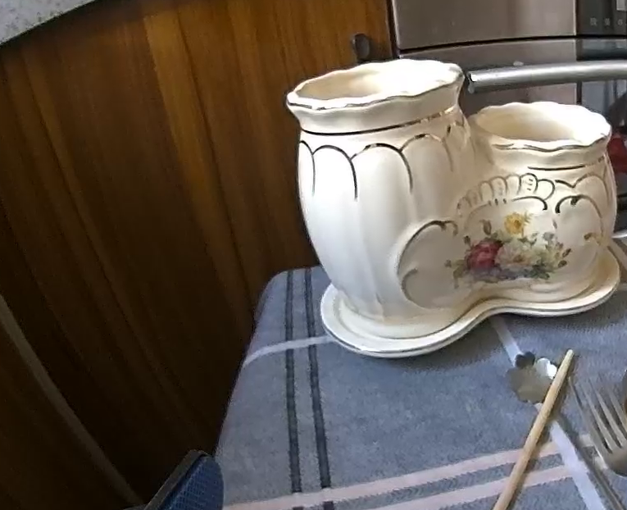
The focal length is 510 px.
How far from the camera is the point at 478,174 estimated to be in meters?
0.230

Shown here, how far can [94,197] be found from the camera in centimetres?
46.3

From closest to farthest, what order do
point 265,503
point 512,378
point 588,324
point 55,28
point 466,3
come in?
point 265,503 → point 512,378 → point 588,324 → point 55,28 → point 466,3

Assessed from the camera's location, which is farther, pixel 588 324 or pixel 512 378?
pixel 588 324

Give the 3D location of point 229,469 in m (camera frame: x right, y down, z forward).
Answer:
(-0.047, 0.107, 0.242)

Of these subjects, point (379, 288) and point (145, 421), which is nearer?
point (379, 288)

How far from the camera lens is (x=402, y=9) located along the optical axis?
16.77 inches

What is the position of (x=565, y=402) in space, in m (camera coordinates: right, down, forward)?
(0.126, 0.074, 0.223)

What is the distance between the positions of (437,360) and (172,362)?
1.234 ft

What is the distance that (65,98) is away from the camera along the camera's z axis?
1.364ft

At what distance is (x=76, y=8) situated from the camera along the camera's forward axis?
36.2 centimetres

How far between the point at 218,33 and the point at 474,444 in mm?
384

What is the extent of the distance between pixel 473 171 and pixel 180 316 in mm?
394

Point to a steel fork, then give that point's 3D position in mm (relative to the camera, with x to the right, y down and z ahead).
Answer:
(604, 418), at (141, 79, 208)

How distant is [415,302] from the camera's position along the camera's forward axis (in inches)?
9.84

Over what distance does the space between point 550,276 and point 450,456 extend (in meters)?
0.110

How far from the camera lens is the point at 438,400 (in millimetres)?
249

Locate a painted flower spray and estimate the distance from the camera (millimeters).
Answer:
(511, 257), 245 millimeters

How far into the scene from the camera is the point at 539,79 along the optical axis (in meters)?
0.427
